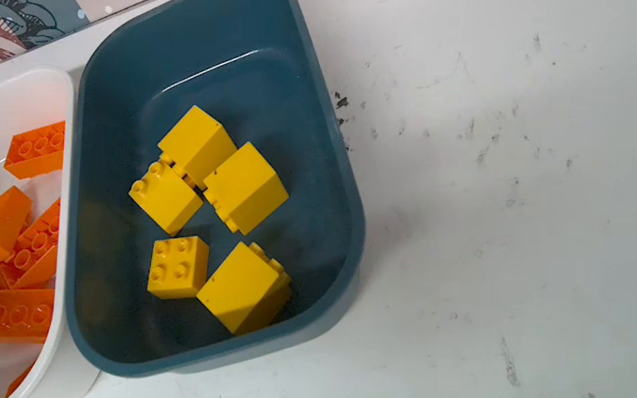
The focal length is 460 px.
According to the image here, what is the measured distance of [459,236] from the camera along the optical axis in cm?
27.6

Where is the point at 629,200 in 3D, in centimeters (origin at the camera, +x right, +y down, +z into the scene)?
(15.9, 0.0, 26.6)

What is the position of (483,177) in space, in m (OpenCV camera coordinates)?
(0.094, -0.013, 0.288)

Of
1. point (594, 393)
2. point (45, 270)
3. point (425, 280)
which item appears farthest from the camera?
point (45, 270)

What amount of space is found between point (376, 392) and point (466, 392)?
43mm

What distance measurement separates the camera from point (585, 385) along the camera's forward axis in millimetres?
234

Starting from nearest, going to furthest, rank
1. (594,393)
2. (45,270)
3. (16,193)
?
1. (594,393)
2. (45,270)
3. (16,193)

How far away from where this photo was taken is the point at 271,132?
13.10 inches

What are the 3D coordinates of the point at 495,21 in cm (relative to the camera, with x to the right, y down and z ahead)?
(12.0, -11.5, 33.5)

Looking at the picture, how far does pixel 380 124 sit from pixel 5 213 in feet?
0.904

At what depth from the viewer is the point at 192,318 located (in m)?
0.284

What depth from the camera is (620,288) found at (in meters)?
0.249

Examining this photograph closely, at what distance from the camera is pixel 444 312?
10.25 inches

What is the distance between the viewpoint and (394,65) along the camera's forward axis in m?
0.339

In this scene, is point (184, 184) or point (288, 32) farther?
point (288, 32)

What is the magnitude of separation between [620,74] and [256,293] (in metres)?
0.245

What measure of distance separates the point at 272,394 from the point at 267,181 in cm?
11.3

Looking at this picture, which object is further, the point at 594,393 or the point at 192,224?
the point at 192,224

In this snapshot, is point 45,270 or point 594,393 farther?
point 45,270

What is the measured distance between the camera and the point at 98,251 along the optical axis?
269 millimetres

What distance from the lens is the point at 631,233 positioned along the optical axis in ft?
0.848

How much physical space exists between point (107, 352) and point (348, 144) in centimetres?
19.0

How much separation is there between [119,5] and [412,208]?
1.287 ft
